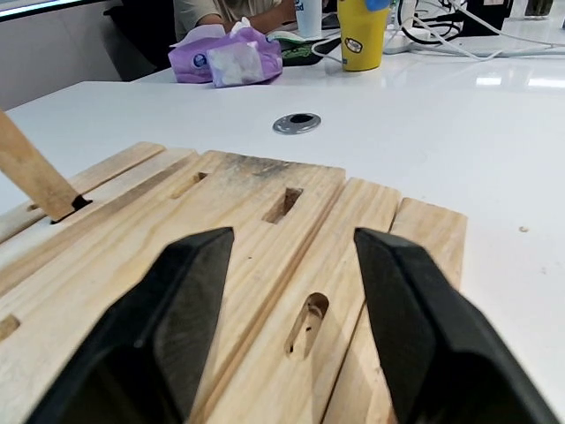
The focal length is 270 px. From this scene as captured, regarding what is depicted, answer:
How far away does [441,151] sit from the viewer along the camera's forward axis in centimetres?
23.3

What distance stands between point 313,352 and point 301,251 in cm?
5.2

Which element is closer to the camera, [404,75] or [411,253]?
[411,253]

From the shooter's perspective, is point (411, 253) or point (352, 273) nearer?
point (411, 253)

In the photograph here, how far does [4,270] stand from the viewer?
160mm

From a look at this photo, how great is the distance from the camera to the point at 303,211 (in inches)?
6.25

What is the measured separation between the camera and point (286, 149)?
0.277 m

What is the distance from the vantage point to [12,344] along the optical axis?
0.120 m

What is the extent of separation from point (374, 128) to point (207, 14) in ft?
3.297

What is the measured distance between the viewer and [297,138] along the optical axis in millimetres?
293

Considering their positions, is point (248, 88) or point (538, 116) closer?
point (538, 116)

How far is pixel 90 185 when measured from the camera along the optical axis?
22.6cm

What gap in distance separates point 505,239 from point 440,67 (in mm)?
382

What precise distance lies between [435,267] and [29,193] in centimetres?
23.6

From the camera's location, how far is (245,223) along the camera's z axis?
0.159m

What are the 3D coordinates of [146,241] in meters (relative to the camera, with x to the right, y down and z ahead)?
(-0.084, 0.009, 0.161)

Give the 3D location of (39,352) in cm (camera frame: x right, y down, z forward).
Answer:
(-10.7, 5.5, 11.5)
